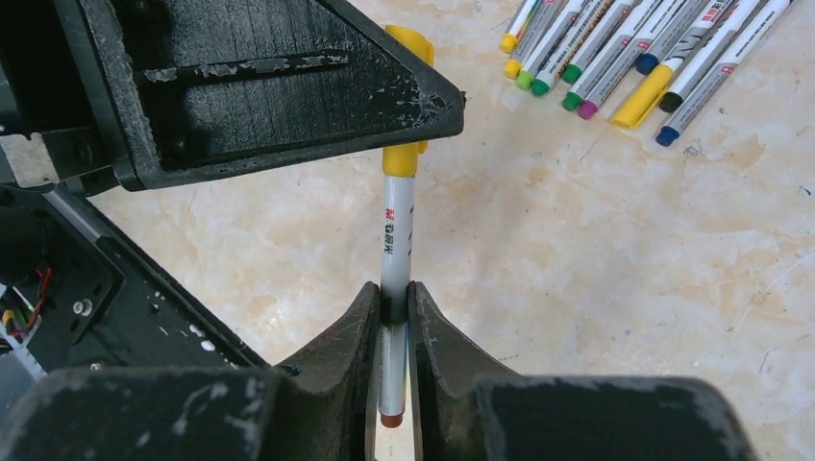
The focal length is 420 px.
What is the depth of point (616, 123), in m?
0.251
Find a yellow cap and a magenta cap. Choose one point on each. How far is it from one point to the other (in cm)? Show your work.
Yellow cap: at (640, 103), depth ≈ 24.2 cm
Magenta cap: at (586, 110), depth ≈ 25.2 cm
Gap in the image plane ≈ 2.8 cm
Depth gap = 25.2 - 24.2 = 1.0 cm
Distance = sqrt(gap in the image plane^2 + depth gap^2) = sqrt(2.8^2 + 1.0^2) = 3.0 cm
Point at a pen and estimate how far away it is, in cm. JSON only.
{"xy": [745, 42], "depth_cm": 23.0}
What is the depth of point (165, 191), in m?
0.343
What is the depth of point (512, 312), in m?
0.255
